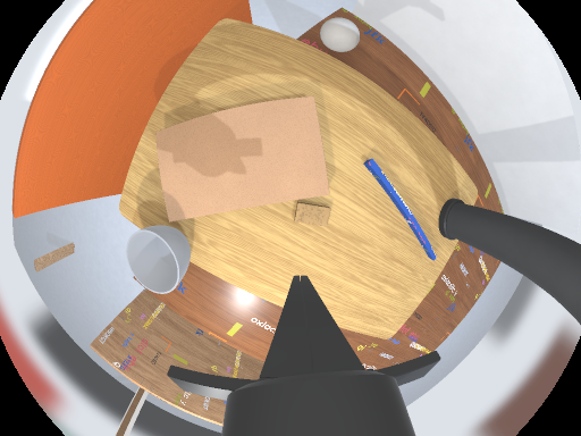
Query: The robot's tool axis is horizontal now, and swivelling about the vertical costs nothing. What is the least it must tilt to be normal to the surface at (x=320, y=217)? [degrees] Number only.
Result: 90
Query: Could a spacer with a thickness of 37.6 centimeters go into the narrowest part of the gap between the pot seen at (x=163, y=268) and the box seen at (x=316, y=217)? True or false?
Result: false
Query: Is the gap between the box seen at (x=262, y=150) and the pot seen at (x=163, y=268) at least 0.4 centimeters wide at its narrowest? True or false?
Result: true
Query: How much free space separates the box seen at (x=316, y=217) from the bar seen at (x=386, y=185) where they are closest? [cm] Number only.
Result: 9.1
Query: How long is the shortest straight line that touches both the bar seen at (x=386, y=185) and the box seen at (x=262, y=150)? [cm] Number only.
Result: 7.1
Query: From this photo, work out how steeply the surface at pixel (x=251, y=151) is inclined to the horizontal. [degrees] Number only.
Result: 0
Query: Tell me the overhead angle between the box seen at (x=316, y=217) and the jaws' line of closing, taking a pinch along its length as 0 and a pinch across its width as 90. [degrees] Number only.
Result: 9
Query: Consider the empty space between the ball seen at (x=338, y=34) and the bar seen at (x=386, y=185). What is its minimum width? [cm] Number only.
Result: 19.2
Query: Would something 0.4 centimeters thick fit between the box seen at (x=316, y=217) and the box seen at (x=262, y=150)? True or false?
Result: true
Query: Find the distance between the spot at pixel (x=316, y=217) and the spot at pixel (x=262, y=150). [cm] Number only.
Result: 12.7
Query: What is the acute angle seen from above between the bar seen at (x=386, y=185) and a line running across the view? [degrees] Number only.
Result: 45
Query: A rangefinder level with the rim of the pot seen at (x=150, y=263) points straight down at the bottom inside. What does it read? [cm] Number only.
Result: 7.1
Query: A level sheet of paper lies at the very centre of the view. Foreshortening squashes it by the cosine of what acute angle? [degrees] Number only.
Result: 12
